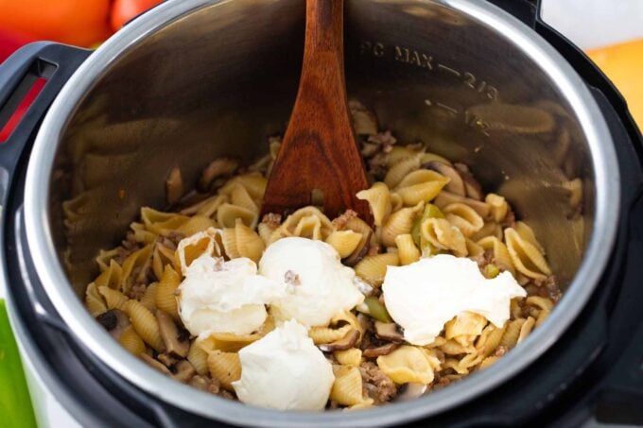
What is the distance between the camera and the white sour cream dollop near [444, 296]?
59.6 cm
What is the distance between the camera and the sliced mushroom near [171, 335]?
60.4 cm
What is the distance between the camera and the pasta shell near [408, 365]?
59.1 cm
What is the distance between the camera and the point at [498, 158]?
64.8 cm
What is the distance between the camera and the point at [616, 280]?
51.8 cm
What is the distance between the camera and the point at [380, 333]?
60.8 cm
